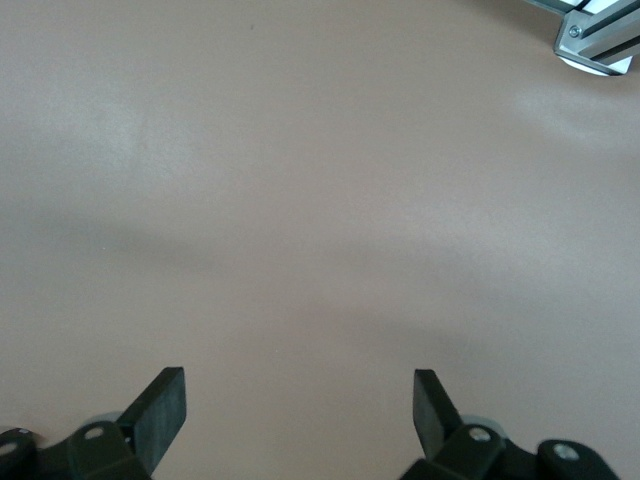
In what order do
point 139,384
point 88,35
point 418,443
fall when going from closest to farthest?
point 88,35 → point 139,384 → point 418,443

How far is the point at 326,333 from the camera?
1.365 feet

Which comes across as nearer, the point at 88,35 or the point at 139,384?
the point at 88,35

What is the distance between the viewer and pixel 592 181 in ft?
1.372

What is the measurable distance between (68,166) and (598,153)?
0.549 metres

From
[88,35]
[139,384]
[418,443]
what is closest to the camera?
[88,35]

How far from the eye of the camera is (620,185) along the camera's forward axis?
421 millimetres

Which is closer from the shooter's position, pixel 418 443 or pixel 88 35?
pixel 88 35

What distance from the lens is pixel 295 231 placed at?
40.1 centimetres

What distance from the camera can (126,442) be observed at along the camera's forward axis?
102 millimetres

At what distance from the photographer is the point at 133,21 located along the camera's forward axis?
1.199ft

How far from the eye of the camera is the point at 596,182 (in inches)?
16.48

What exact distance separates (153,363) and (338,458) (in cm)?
22.9

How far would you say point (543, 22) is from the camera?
1.294 feet

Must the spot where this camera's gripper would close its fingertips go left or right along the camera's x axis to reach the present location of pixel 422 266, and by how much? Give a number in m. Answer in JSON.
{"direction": "right", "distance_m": 0.117}

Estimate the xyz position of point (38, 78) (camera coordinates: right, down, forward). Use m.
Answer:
(-0.270, -0.157, 0.365)

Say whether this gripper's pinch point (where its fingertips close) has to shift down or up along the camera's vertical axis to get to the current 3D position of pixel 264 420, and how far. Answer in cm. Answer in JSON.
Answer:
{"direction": "down", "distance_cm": 13.1}

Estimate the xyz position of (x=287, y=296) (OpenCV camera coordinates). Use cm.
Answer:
(-3.7, 5.5, 40.8)

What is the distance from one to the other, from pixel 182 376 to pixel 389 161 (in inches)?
12.15

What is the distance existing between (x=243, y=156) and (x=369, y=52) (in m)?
0.163

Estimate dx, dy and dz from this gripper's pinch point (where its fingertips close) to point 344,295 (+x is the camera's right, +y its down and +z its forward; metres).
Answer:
(0.033, -0.008, 0.249)

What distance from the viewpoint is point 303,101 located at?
1.266 ft

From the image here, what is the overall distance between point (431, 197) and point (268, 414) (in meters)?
0.293

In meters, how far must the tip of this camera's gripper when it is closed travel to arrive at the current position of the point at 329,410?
0.290

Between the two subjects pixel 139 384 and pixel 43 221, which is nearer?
pixel 43 221

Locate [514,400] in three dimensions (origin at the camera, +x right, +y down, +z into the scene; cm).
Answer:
(22.0, 18.0, 44.3)

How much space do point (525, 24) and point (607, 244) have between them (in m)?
0.253
